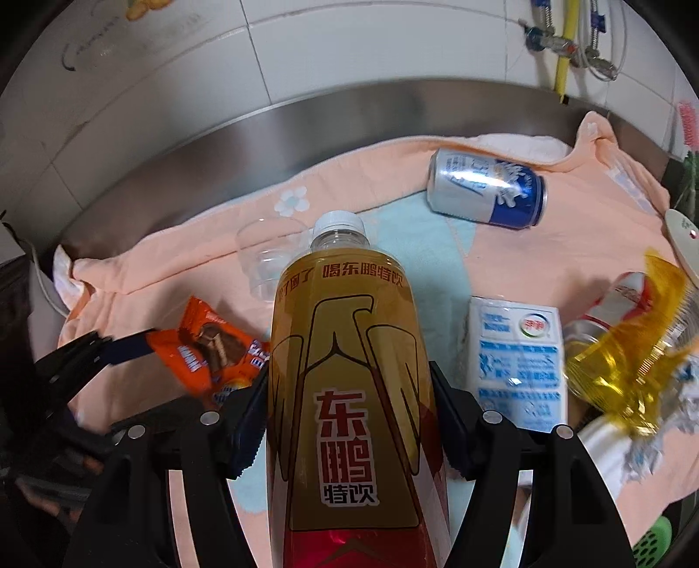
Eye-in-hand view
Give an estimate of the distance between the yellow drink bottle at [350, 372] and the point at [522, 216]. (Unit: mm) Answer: 216 millimetres
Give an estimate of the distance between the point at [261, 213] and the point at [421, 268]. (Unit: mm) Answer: 173 millimetres
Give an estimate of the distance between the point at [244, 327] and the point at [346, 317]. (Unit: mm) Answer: 146 millimetres
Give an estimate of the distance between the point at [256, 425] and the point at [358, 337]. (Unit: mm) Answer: 49 millimetres
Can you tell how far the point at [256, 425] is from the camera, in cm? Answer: 8.4 centimetres
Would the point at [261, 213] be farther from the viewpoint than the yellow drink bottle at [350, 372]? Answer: yes
